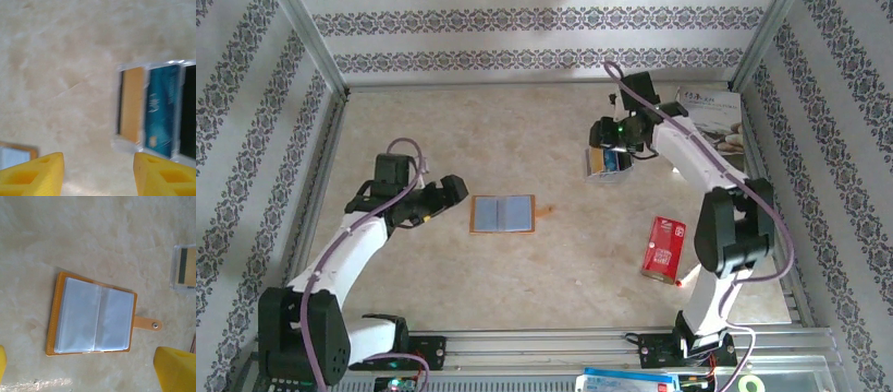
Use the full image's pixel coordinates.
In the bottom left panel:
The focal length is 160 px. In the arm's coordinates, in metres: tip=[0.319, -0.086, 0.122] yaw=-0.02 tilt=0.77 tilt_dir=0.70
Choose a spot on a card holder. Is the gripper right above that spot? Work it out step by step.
Card holder: pixel (93, 318)
Spot straight below the gripper: (22, 327)
Error right in the image: about 0.097 m
Error up in the image: about 0.005 m
Image right, in the arm's axes = (cos(yaw), sin(yaw)) = (cos(-0.02), sin(-0.02)) = (1.000, -0.020)
Image up, in the arm's axes = (-sin(yaw), cos(yaw)) = (0.020, 1.000)
Move = error right * image right + error up * image up = 0.097 * (1.000, -0.020) + 0.005 * (0.020, 1.000) = (0.097, 0.003) m
New position = tip + move = (0.319, -0.086) + (0.097, 0.003) = (0.416, -0.083) m
Distance to move = sqrt(0.097^2 + 0.003^2) = 0.097 m
Lined up (within 0.02 m)? 0.097 >= 0.02, so no
